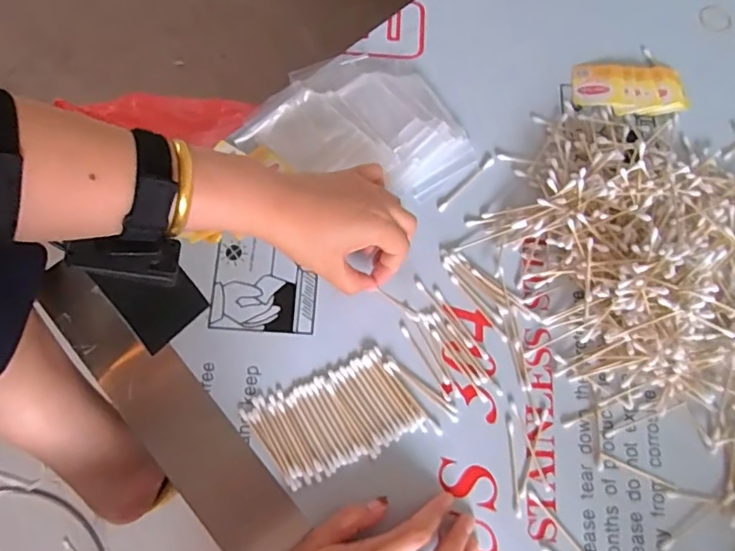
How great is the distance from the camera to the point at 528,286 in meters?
0.472

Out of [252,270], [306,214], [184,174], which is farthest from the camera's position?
[252,270]

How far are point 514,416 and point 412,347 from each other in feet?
0.326

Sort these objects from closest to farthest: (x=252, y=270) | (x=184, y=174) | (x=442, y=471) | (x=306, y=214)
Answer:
(x=184, y=174), (x=306, y=214), (x=442, y=471), (x=252, y=270)

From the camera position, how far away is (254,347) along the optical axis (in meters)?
0.459

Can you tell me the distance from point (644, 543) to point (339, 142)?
411mm

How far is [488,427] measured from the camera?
0.442 m

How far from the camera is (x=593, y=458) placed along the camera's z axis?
438 millimetres

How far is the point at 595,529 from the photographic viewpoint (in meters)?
0.422

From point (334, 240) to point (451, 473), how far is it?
0.680 feet

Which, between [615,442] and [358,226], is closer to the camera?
[358,226]

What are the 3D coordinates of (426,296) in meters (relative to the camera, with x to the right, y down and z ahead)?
(0.051, 0.018, 0.472)

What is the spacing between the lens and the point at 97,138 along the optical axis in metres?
0.313

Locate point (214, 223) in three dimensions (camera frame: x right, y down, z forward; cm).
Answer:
(-10.2, -3.5, 36.3)

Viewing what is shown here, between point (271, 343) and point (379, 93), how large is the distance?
0.831 ft

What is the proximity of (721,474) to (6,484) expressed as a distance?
3.098 ft

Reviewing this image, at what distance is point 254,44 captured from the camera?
1199 mm

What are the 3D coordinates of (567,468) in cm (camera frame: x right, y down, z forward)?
(16.0, 15.4, 43.5)

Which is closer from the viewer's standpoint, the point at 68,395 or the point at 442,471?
the point at 442,471

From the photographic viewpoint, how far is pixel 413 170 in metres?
0.491

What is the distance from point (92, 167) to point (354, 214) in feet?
0.567

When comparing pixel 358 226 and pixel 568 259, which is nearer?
pixel 358 226

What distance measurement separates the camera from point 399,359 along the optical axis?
1.496ft
